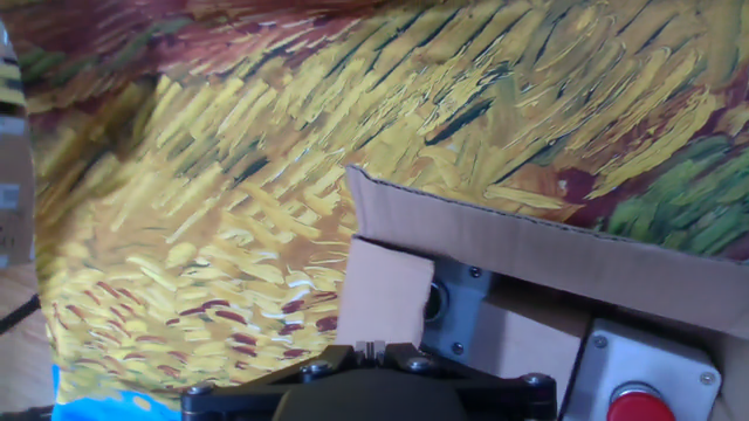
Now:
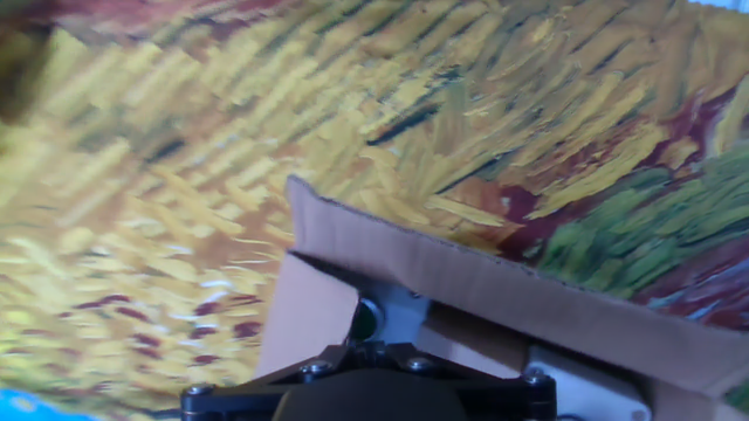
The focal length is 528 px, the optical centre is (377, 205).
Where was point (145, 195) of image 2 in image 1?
[235, 210]
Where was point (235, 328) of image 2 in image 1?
[319, 322]
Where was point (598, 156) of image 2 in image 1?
[652, 131]
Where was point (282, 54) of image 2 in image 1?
[346, 73]
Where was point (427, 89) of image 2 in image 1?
[479, 87]
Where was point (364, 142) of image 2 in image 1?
[423, 142]
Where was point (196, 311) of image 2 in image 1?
[284, 310]
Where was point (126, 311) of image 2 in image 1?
[225, 314]
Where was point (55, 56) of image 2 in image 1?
[161, 100]
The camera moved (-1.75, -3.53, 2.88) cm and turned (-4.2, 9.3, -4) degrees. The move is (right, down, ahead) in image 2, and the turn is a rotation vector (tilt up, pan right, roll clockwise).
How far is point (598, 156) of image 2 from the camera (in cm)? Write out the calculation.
Match in image 1: (652, 131)
Lens distortion: small
Corrected for the turn = (652, 131) rotated by (4.2, -9.3, 4) degrees = (559, 113)
Shift in y = 113 - 156 = -43 px
Pixels from centre = 113 - 205 = -92 px
Depth = (focal length * move down - pixels from centre * move ahead) / shift = (528 * (-3.53) - (-92) * 2.88) / (-43) = (-1863.84 - (-264.96)) / (-43) = -1598.88 / (-43) = 37.2 cm
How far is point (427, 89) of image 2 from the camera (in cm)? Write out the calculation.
Match in image 1: (479, 87)
Lens distortion: small
Corrected for the turn = (479, 87) rotated by (4.2, -9.3, 4) degrees = (402, 53)
Shift in y = 53 - 89 = -36 px
Pixels from centre = 53 - 205 = -152 px
Depth = (focal length * move down - pixels from centre * move ahead) / shift = (528 * (-3.53) - (-152) * 2.88) / (-36) = (-1863.84 - (-437.76)) / (-36) = -1426.08 / (-36) = 39.6 cm
